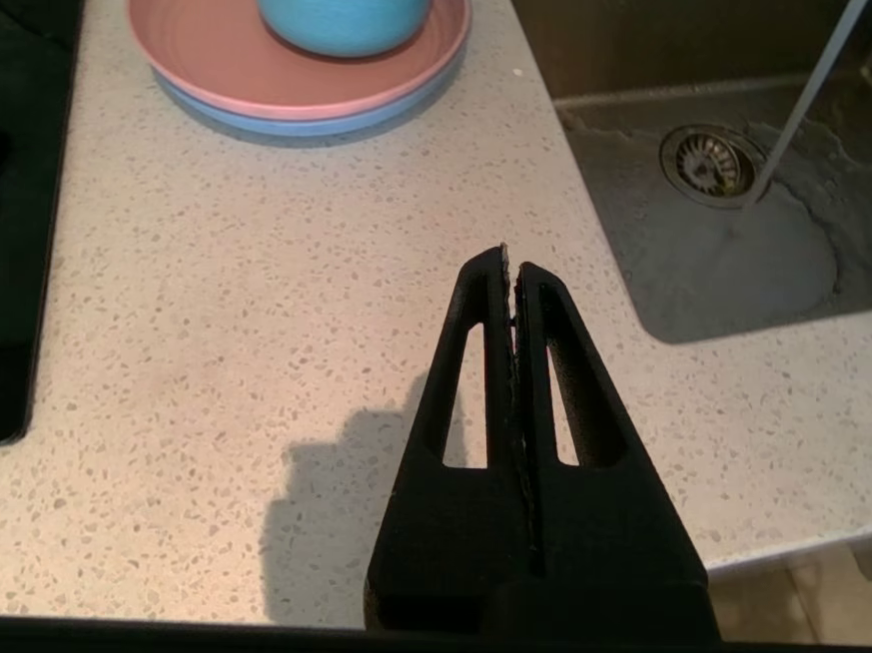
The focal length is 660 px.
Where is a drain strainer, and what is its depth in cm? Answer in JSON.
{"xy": [713, 157], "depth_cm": 66.0}
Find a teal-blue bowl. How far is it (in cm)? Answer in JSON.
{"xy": [332, 7], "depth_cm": 33.6}
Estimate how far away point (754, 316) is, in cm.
56.5
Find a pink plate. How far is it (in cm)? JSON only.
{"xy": [207, 42], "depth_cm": 36.3}
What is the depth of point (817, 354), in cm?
29.3
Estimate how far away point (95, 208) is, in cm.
30.9
